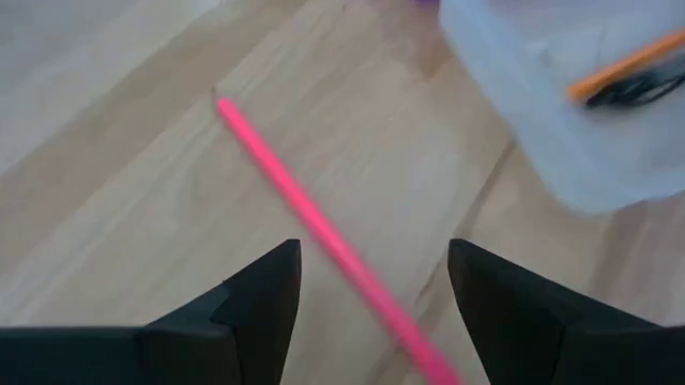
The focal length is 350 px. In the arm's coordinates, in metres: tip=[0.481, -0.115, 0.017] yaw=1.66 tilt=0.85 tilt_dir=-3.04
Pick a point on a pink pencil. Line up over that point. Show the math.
Pink pencil: at (426, 357)
Spot straight below the gripper: (374, 272)
Gap right in the image ≈ 0.016 m
Gap up in the image ≈ -0.028 m
Image right, in the arm's axes = (cos(yaw), sin(yaw)) = (cos(1.66), sin(1.66)) = (-0.089, 0.996)
Image up, in the arm's axes = (-sin(yaw), cos(yaw)) = (-0.996, -0.089)
Move = gap right × image right + gap up × image up = 0.016 × (-0.089, 0.996) + (-0.028) × (-0.996, -0.089) = (0.026, 0.018) m
Goal = tip + move = (0.481, -0.115) + (0.026, 0.018) = (0.507, -0.097) m
Length of the move = √(0.026² + 0.018²) = 0.032 m
Lined up to begin with (within 0.02 m)? 0.032 ≥ 0.02, so no
